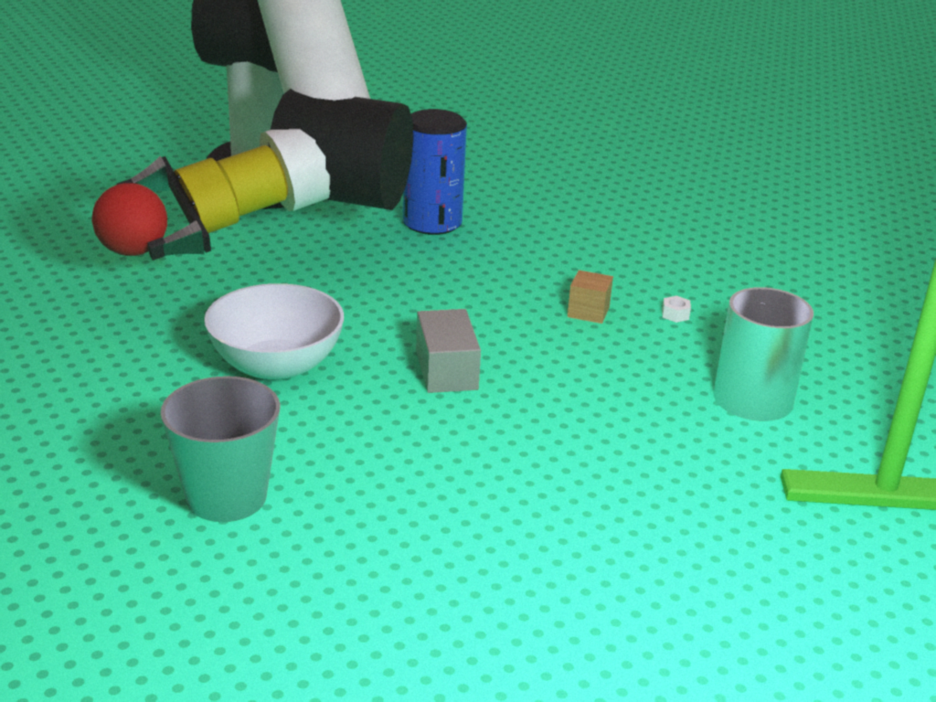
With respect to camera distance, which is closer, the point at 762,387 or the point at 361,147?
the point at 762,387

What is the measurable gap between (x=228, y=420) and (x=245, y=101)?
1.692 feet

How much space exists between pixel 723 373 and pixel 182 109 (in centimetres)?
88.3

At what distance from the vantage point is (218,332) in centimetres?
111.6

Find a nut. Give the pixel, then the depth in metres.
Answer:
[675,309], 1.219 metres

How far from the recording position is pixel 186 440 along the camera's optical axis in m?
0.89

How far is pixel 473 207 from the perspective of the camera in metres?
1.43

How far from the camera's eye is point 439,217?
53.11 inches

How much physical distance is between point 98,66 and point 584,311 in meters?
0.92

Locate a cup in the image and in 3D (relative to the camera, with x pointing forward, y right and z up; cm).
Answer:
(227, 464), at (89.9, -17.2, -8.1)

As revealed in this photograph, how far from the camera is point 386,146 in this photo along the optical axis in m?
1.18

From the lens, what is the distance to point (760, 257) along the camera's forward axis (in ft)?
4.44

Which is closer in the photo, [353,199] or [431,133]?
[353,199]

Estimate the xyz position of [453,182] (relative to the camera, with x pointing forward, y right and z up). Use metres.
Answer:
(1.336, -0.015, 0.179)

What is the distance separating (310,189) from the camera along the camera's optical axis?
1192mm

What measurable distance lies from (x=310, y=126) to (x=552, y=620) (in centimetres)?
55.2

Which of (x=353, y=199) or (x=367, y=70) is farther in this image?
(x=367, y=70)

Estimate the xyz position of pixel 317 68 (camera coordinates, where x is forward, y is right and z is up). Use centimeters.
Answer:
(121.3, -14.5, 27.3)

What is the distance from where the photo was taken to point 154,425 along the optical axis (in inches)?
40.89
